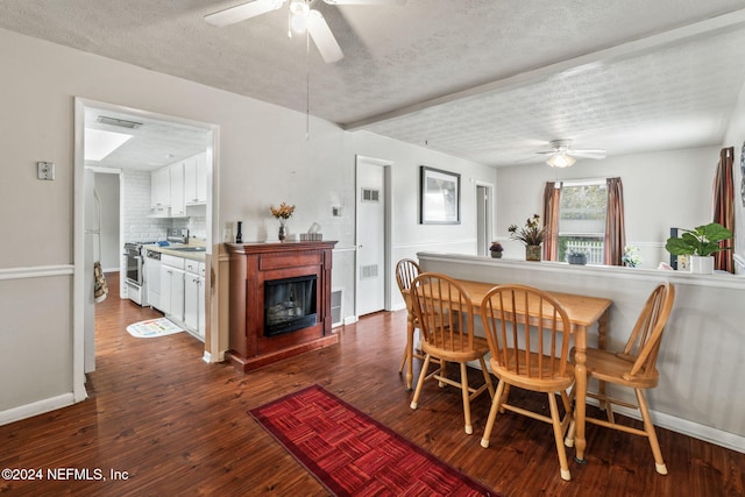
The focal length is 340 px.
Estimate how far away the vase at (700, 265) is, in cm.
209.4
